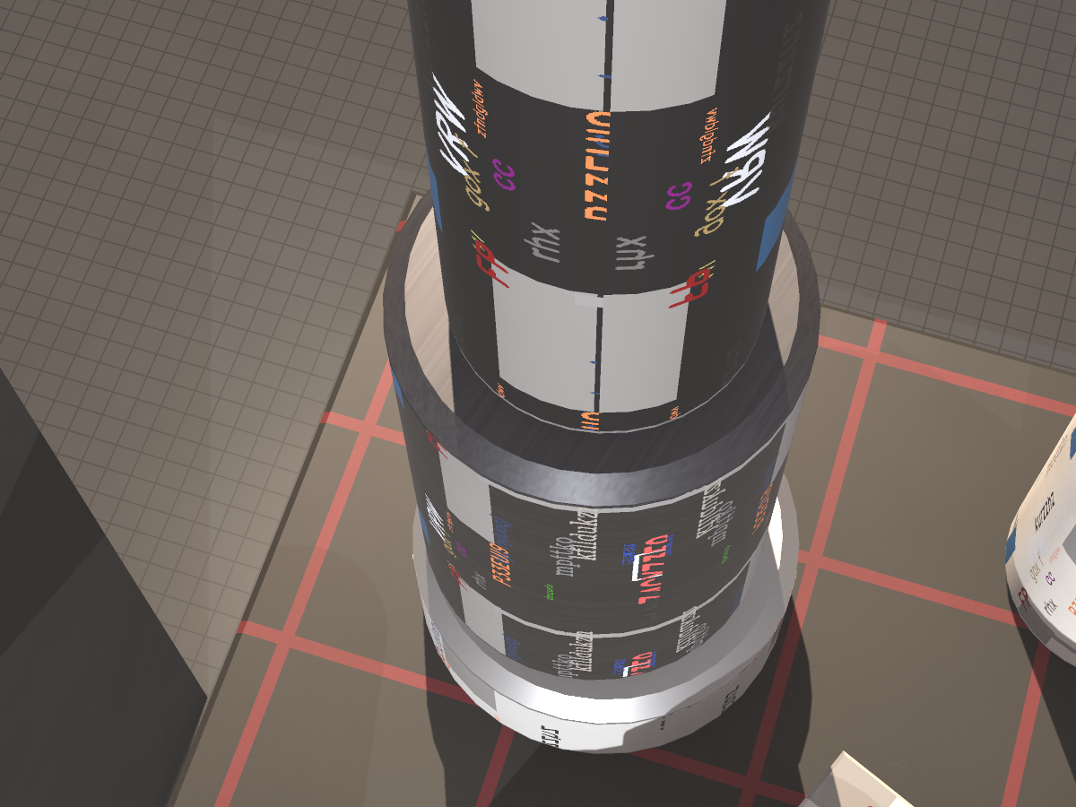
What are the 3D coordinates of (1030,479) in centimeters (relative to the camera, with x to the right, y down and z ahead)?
(11.8, 1.8, 46.8)

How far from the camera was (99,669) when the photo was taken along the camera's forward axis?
3.254ft

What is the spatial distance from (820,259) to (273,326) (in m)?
0.372

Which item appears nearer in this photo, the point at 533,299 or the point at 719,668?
the point at 533,299

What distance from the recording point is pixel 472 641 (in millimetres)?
417

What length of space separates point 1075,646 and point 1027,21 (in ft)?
3.441

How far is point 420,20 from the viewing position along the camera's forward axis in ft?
0.770

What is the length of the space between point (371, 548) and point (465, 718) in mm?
47

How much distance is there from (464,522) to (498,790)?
113 mm

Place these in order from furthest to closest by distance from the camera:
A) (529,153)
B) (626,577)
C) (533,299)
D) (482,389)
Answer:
(626,577) → (482,389) → (533,299) → (529,153)

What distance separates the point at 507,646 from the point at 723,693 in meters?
0.051

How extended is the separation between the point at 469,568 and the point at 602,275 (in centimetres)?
12.2

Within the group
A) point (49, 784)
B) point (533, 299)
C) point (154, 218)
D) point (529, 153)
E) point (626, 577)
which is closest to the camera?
point (529, 153)

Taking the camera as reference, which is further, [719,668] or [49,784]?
[49,784]

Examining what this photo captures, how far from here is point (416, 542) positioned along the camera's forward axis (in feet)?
1.410

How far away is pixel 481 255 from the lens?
27.3 centimetres

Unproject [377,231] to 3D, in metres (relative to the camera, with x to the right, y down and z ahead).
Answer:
(-0.110, -0.118, 1.342)

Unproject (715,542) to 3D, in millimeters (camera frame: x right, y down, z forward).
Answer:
(32, 25, 351)

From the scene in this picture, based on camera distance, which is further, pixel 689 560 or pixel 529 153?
pixel 689 560

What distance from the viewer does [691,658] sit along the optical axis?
415 millimetres

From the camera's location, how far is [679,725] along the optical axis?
428mm

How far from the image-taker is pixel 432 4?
0.742 ft

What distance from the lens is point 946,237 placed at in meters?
1.334
